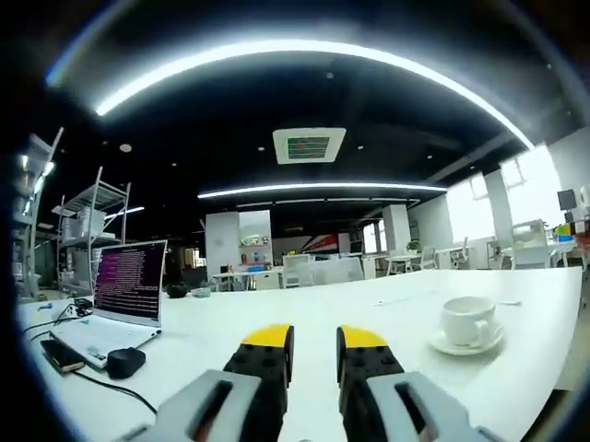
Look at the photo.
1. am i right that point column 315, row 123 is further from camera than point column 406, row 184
nope
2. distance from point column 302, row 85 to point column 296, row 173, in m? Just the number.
2.09
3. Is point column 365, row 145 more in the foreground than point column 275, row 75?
nope
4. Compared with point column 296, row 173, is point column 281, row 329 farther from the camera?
nope
